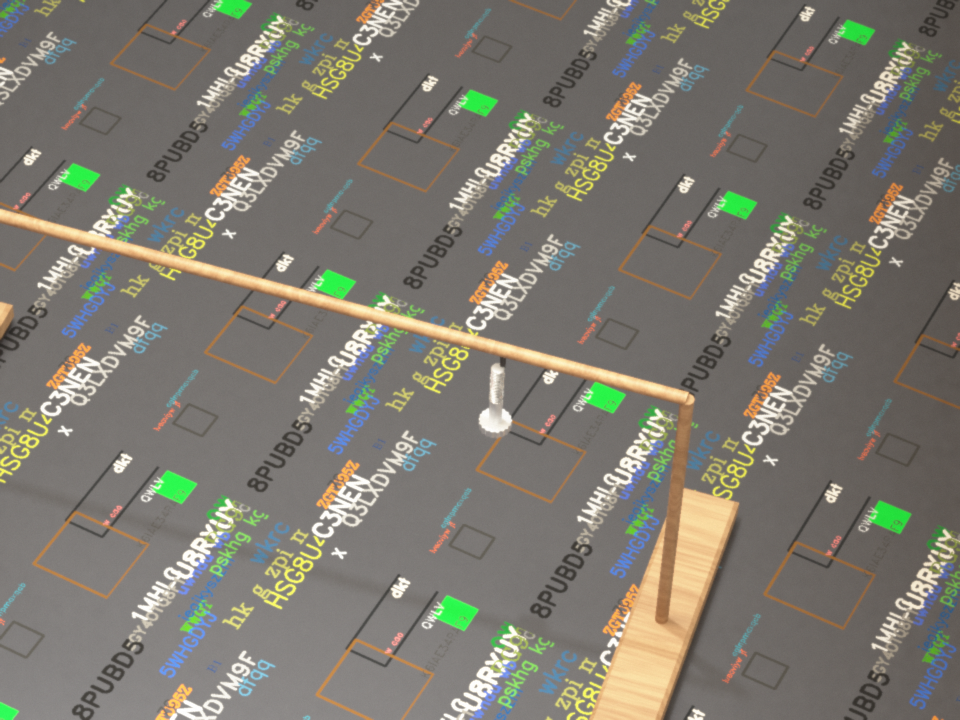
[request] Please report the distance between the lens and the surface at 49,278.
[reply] From where the picture was taken, the surface at 49,278 is about 1.64 m away.
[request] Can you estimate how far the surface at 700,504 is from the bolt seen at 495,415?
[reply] Taking depth into account, the bolt seen at 495,415 and the surface at 700,504 are 0.16 m apart.
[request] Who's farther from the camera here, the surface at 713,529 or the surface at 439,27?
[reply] In terms of distance to the camera, between the surface at 713,529 and the surface at 439,27 the larger belongs to the surface at 439,27.
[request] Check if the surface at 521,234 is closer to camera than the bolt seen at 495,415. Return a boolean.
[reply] false
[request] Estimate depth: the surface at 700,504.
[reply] Seen from the camera, the surface at 700,504 lies at a depth of 1.53 m.
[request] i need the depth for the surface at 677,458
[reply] The z-distance from the camera to the surface at 677,458 is 1.40 m.
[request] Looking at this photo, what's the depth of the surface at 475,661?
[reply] Measured from the camera, the surface at 475,661 is 1.48 m away.
